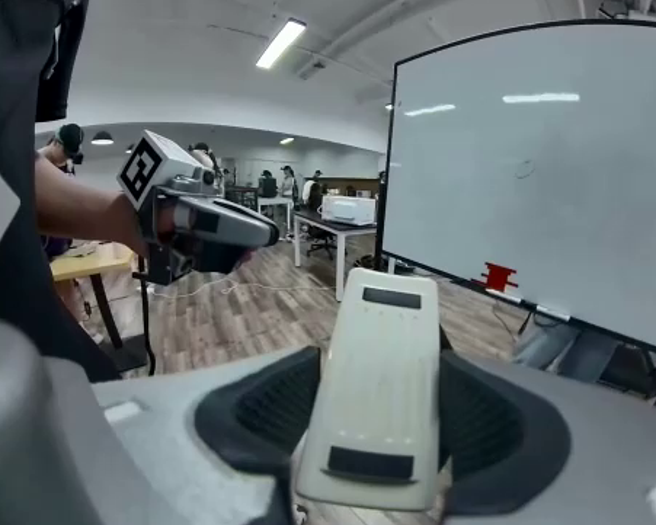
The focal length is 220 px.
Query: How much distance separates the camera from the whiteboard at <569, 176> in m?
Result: ~0.364 m
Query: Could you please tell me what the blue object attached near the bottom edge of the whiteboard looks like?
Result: The object near the bottom edge of the whiteboard is actually red, not blue, and it has a flat, irregular shape.
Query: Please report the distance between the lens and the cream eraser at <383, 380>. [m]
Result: ~0.086 m
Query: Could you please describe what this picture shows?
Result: A gripper holds a pale, cream-coloured object with two dark patches in a room with a wood-look floor, a large whiteboard, tables and people in the background, while a person's hand on the left holds another device with a black-and-white marker on it.
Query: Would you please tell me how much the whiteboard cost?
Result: I'm sorry, but the whiteboard's price can't be told from this photo.
